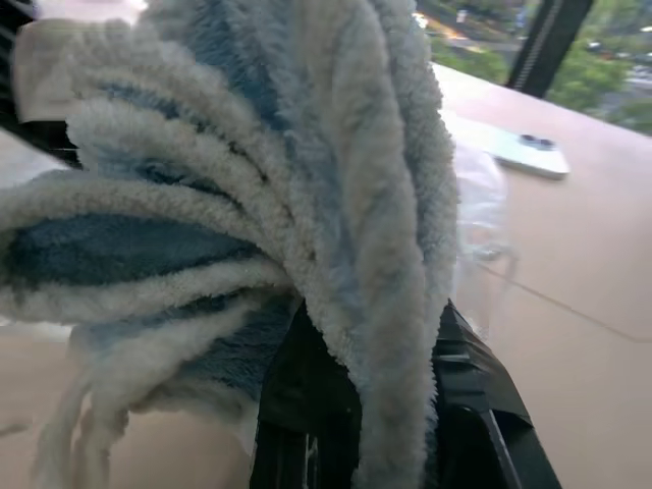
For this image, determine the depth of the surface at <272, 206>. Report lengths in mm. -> Roughly 61 millimetres.
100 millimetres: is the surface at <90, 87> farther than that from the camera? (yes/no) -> No.
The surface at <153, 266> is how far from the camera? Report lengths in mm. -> The camera is 70 millimetres from the surface at <153, 266>.
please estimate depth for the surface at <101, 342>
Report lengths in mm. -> Maybe 72 millimetres.
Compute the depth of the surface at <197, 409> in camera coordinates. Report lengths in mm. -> Around 80 millimetres.
